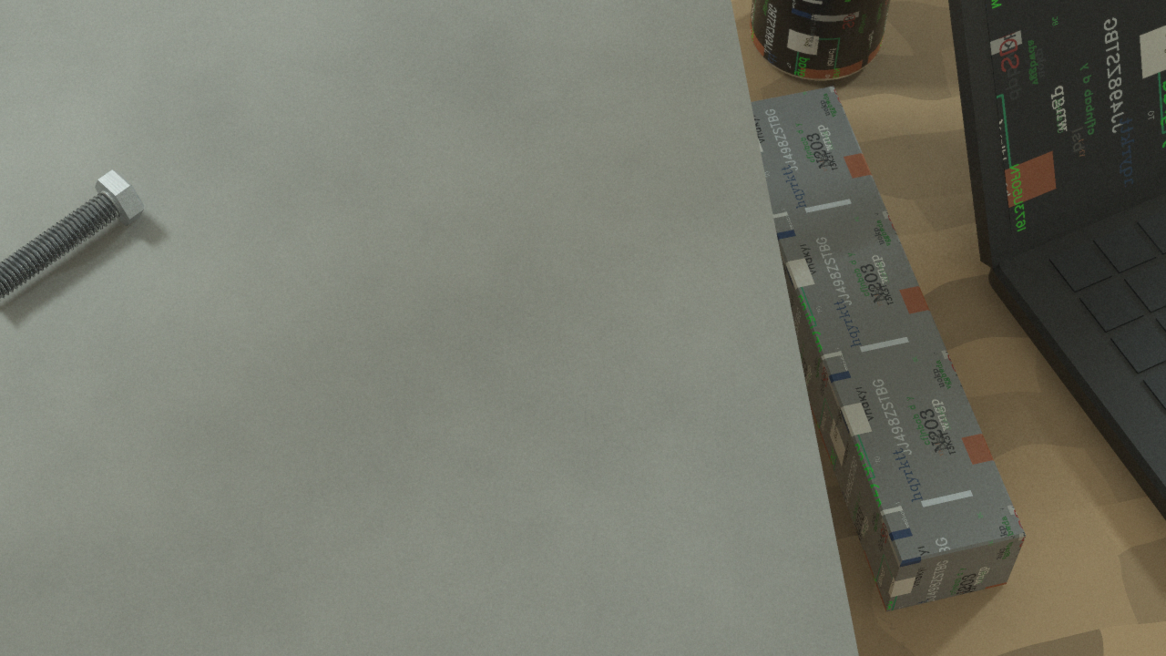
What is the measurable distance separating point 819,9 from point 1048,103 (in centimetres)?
9.7

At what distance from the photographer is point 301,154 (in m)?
0.479

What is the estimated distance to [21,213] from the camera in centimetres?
46.9

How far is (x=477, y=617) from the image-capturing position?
40.5 centimetres

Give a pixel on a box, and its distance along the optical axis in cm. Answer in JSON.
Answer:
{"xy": [880, 368], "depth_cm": 61.1}

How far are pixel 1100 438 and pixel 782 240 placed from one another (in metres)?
0.129

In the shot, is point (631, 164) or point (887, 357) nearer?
point (631, 164)

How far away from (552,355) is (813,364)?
0.664 ft

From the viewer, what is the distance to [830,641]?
40.2 centimetres

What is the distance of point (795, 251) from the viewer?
0.638m

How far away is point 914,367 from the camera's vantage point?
24.05 inches

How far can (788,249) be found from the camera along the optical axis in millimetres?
638

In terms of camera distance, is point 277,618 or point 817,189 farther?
point 817,189

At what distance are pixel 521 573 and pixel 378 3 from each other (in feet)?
0.588

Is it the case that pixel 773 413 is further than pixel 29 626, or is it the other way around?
pixel 773 413

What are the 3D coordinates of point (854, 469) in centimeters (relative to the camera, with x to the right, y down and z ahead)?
(8.8, 4.6, 60.2)

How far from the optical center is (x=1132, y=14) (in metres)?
0.642

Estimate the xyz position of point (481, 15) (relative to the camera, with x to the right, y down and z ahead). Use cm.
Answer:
(-2.8, -8.5, 50.6)
